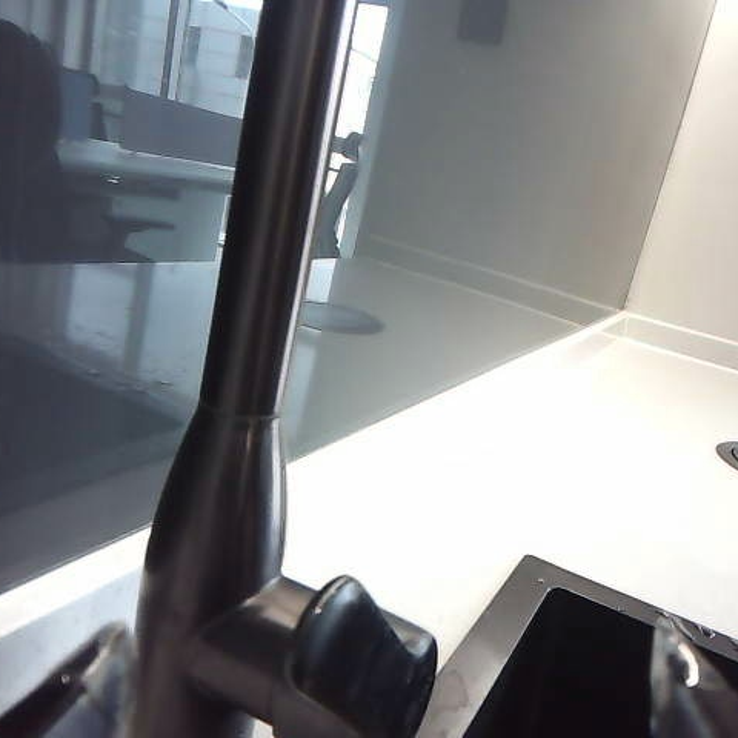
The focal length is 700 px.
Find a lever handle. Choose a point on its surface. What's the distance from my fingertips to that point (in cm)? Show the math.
Where the fingertips would meet: at (389, 650), depth ~ 9.5 cm
Lever handle: at (323, 654), depth ~ 16.9 cm
Ahead = object depth - fingertip depth = 16.9 - 9.5 = 7.4 cm
Right of the fingertips ~ -2.3 cm
Down from the fingertips ~ 3.0 cm
Total distance = sqrt(ahead**2 + right**2 + down**2) = sqrt(7.4**2 + (-2.3)**2 + 3.0**2) = 8.3 cm
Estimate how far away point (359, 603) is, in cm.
17.5
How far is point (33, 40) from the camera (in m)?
0.20
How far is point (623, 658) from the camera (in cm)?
41.2
